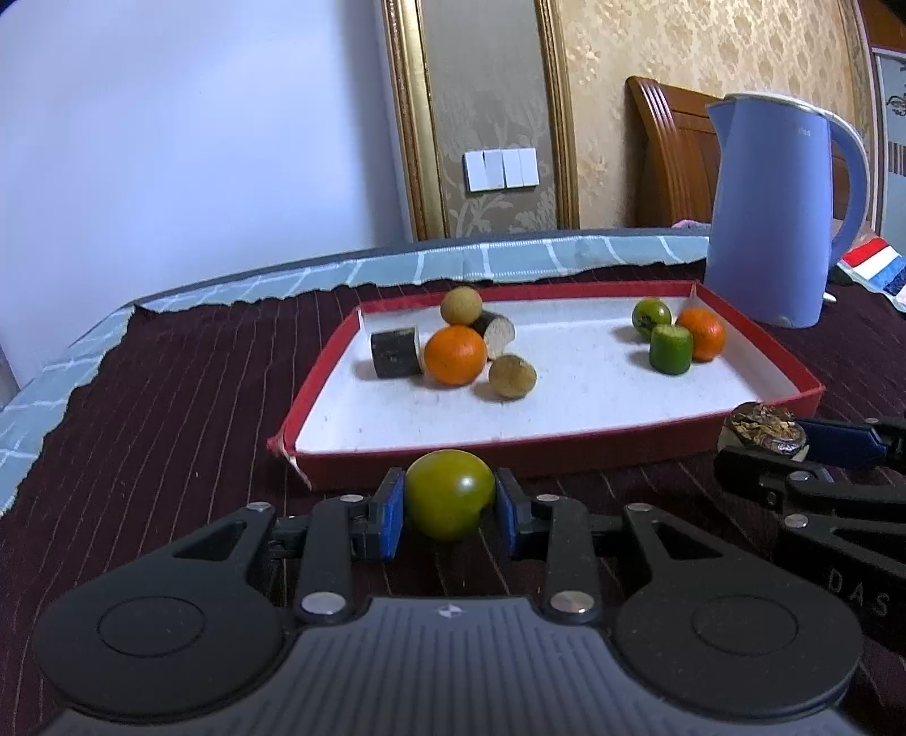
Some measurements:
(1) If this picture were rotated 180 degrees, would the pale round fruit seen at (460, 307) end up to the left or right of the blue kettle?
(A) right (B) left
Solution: A
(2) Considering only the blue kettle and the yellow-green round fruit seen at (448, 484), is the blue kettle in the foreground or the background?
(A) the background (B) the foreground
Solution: A
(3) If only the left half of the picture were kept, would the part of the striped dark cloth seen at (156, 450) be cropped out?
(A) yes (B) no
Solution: B
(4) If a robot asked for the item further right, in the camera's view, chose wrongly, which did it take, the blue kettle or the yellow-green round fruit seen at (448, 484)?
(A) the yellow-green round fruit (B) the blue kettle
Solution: A
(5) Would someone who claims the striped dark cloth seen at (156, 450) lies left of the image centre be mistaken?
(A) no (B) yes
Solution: A
